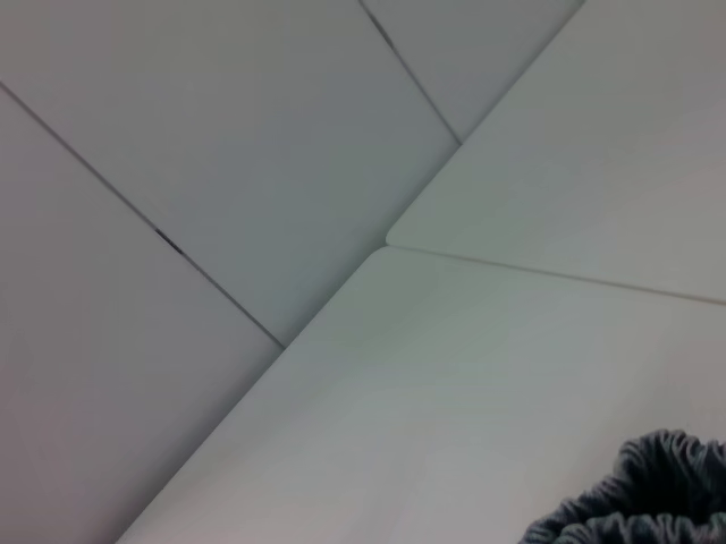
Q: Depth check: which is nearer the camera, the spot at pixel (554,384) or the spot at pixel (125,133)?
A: The spot at pixel (554,384).
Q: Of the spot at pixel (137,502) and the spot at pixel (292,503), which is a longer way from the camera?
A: The spot at pixel (137,502).
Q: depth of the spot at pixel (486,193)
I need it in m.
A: About 0.846 m.
